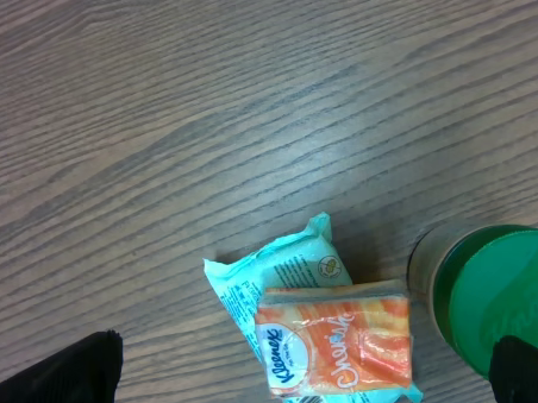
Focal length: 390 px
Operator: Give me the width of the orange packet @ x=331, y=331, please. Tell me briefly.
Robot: The orange packet @ x=331, y=331 measures 73 mm across.
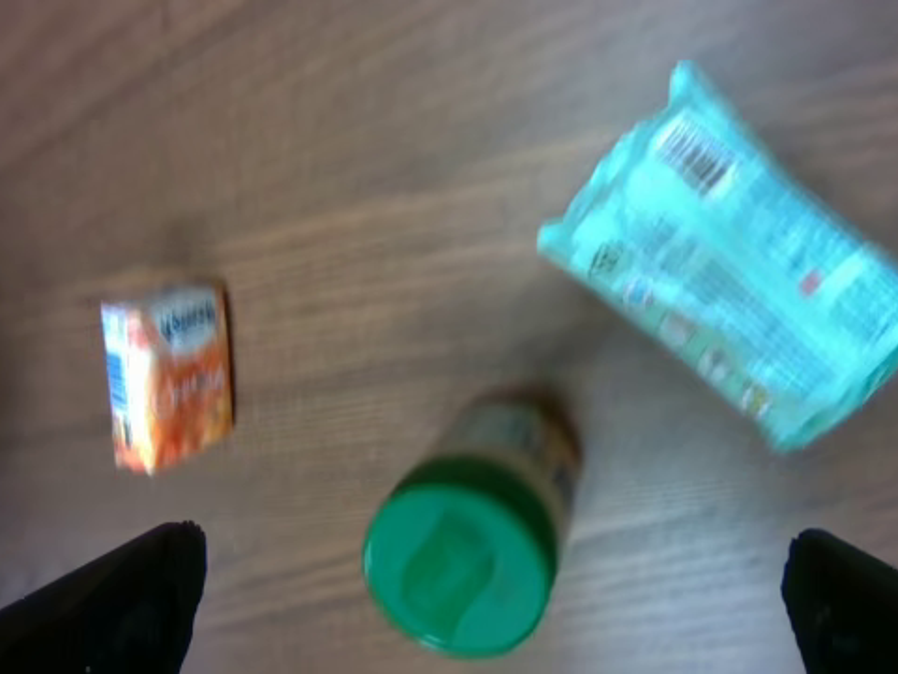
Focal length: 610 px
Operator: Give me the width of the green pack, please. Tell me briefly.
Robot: The green pack measures 69 mm across.
